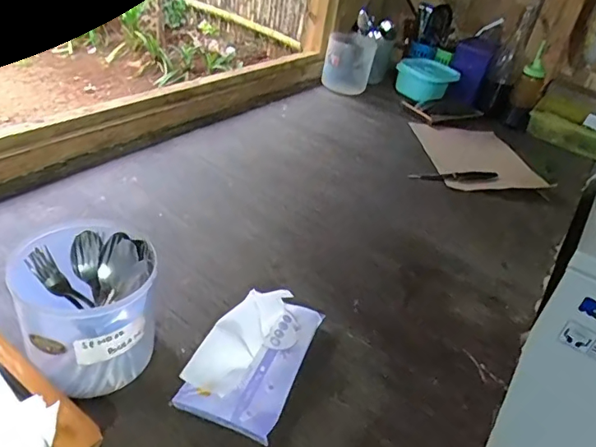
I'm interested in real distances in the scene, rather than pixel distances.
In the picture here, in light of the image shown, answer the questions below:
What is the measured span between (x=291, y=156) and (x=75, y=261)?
0.585m

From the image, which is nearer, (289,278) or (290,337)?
(290,337)

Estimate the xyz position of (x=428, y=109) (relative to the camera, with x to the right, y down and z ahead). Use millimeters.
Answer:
(401, -349, 1519)

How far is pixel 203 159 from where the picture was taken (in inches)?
39.51

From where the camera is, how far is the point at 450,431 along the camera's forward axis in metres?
0.563

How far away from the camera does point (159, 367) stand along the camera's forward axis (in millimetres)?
578

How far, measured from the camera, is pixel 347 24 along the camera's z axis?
5.060ft

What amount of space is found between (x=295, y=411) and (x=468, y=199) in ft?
2.127

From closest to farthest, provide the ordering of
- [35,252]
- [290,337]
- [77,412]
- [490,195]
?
[77,412]
[35,252]
[290,337]
[490,195]

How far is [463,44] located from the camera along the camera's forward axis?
1570 mm

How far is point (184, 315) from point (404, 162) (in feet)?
2.151

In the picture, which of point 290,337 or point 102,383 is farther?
point 290,337

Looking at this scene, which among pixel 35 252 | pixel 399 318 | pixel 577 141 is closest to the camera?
pixel 35 252

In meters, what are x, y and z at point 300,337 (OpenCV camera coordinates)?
(0.003, 0.142, 0.619)

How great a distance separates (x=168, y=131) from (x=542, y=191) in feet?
2.647

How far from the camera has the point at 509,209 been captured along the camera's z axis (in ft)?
3.363

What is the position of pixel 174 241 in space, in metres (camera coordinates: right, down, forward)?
(-0.190, 0.027, 0.763)

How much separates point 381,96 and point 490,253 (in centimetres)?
69.6

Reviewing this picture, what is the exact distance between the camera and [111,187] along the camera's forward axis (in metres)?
0.854

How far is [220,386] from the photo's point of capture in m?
0.537

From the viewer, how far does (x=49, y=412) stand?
1.523 feet

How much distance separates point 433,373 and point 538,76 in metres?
0.994

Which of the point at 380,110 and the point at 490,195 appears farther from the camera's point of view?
the point at 380,110
